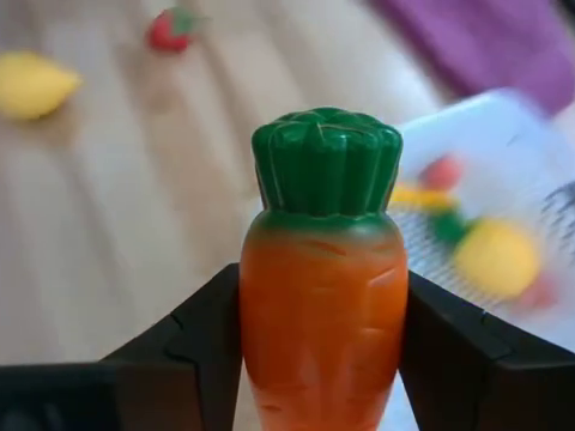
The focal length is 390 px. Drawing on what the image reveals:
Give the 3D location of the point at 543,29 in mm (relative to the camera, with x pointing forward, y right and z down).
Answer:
(373, 247, -180)

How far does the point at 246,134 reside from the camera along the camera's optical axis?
0.307m

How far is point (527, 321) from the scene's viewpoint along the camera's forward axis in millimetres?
269

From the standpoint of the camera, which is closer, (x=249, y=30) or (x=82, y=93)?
(x=82, y=93)

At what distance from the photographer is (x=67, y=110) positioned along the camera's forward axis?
288 mm

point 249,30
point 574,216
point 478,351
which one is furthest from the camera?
point 249,30

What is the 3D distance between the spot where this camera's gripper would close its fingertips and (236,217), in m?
0.177

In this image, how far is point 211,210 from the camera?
27.7 centimetres

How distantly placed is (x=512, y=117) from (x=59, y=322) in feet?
1.036

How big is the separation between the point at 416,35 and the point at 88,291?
362mm

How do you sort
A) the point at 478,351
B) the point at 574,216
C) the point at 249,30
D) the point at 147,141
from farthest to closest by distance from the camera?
the point at 249,30, the point at 147,141, the point at 574,216, the point at 478,351

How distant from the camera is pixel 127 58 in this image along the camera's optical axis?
1.038 ft

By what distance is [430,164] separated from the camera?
30.1cm

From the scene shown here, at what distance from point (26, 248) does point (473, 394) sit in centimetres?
26.7

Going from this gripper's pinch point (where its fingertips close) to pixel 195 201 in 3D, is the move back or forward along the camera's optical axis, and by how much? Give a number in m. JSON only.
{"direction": "forward", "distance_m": 0.169}

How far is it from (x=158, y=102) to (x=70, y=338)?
181 millimetres

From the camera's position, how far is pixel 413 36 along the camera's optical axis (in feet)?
1.246

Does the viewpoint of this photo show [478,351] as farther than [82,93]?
No

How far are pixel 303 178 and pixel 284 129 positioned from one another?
11 mm

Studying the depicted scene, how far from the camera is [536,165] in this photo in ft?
0.844

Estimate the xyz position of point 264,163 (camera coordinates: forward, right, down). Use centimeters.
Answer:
(8.4, -0.5, -1.1)

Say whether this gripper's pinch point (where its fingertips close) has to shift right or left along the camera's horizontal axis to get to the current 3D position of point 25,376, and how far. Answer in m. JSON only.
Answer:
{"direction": "left", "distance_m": 0.034}

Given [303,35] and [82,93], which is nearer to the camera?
[82,93]

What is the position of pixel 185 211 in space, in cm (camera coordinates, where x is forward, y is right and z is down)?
(27.4, -7.2, -0.3)

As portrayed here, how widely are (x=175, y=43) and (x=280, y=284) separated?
0.980 ft

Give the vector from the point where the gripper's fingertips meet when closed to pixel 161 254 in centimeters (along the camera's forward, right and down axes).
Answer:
(15.0, -9.4, 0.8)

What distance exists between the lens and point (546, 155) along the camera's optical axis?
0.251 metres
